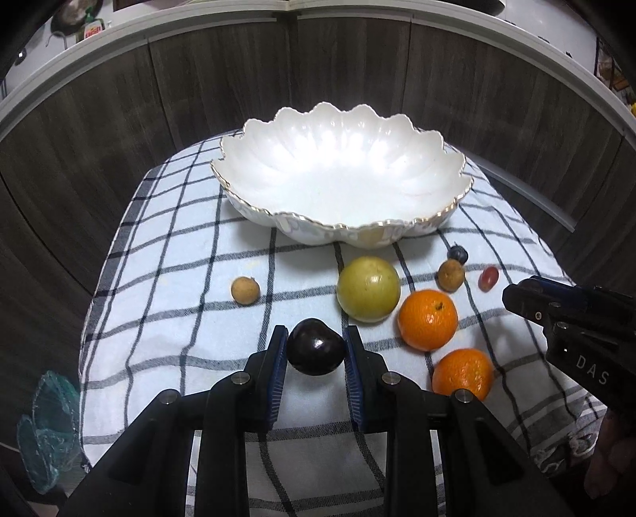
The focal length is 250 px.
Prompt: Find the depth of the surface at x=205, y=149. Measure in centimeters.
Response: 37.6

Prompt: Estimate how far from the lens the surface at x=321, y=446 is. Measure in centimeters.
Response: 12.8

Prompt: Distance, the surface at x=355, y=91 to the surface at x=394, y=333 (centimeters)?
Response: 67.3

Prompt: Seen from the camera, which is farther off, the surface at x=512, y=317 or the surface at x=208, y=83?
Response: surface at x=208, y=83

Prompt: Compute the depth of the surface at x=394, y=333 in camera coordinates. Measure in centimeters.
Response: 17.7

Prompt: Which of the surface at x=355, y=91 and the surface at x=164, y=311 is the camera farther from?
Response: surface at x=355, y=91

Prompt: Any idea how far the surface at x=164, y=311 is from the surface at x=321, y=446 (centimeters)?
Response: 16.9

